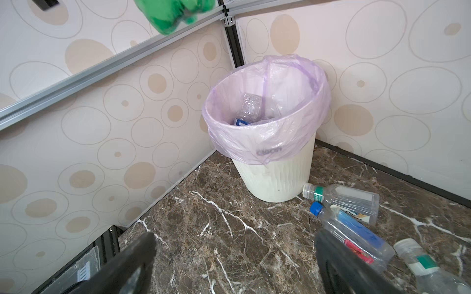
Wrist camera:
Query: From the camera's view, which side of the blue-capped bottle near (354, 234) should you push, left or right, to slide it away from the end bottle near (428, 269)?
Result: right
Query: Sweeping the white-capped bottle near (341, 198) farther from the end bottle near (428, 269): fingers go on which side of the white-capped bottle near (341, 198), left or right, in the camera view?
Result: right
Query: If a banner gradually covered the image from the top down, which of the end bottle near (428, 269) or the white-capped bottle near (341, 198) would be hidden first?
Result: the white-capped bottle
